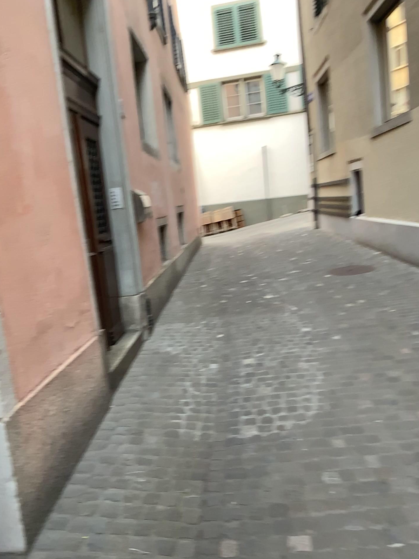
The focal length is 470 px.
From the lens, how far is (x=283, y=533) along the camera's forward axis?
2.04 metres

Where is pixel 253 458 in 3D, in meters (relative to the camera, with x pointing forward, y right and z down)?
(2.59, 0.24, 0.98)

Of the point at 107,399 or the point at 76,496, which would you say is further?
the point at 107,399

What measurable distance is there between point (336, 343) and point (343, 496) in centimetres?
202

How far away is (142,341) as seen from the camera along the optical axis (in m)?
4.49

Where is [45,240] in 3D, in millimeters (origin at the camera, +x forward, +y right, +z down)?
(2461, -852, -205)

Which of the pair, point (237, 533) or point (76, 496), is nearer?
point (237, 533)

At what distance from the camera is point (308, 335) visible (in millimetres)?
4446

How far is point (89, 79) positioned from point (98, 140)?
49cm

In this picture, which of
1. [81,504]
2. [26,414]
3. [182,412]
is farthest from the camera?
[182,412]

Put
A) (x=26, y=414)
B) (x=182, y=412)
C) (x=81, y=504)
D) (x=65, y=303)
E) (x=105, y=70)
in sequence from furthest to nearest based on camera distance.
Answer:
(x=105, y=70) > (x=182, y=412) > (x=65, y=303) > (x=81, y=504) > (x=26, y=414)

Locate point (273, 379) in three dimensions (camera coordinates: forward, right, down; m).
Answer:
(3.58, 0.48, 0.75)

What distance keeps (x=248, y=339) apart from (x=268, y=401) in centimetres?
132

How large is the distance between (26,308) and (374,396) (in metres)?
2.23

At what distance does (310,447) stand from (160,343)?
7.03 ft

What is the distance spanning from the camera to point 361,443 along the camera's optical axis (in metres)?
2.60

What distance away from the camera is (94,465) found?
8.41 feet

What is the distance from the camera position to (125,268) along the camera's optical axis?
4410mm

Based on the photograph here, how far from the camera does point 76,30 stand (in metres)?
4.14

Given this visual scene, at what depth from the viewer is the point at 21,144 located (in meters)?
2.27

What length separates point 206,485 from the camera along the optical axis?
2.41 m

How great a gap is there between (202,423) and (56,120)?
2031 millimetres
